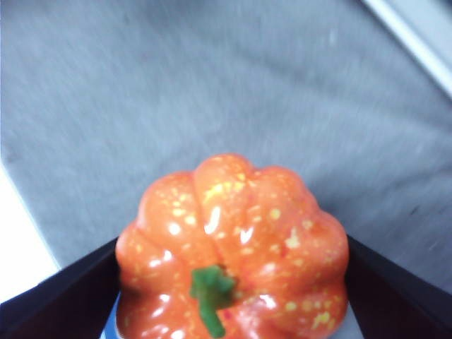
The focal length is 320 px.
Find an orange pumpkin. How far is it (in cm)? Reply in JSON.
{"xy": [231, 252], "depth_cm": 8.5}
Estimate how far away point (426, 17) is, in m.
0.239
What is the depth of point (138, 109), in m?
0.276
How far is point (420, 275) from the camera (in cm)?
24.7
